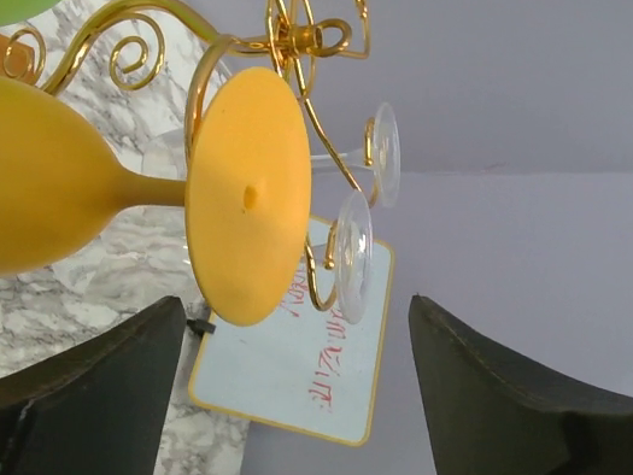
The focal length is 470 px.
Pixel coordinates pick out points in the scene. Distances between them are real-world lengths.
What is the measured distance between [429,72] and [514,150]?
0.26 meters

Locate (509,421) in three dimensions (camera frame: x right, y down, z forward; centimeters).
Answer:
(3.0, 2.9, 7.2)

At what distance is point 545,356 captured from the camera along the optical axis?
791 millimetres

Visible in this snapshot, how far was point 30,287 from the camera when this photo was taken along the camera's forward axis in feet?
1.47

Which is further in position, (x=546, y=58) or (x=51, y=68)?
(x=546, y=58)

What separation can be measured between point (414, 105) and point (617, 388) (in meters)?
0.56

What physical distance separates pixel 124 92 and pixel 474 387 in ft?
1.86

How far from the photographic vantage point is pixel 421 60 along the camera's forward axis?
67.9cm

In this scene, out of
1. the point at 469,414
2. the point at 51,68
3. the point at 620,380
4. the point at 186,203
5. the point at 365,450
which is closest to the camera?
the point at 469,414

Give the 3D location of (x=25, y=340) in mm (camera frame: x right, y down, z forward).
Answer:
(-276, 98, 443)

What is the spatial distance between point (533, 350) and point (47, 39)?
81.6 centimetres

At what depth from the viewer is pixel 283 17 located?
0.22 meters

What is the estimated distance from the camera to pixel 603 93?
67.1 centimetres

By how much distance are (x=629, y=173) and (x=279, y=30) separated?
86.4 cm

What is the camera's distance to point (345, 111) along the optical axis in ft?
2.73

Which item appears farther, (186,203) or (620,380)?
(620,380)

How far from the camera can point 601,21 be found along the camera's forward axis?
0.56m

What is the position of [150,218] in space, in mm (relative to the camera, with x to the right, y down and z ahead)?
(-211, -24, 599)

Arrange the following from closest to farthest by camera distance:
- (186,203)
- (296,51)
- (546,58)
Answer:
(186,203)
(296,51)
(546,58)

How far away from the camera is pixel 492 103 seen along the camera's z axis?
2.424 feet

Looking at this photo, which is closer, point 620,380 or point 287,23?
point 287,23

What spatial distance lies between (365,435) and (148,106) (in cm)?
55.5

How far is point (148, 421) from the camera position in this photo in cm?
11.7
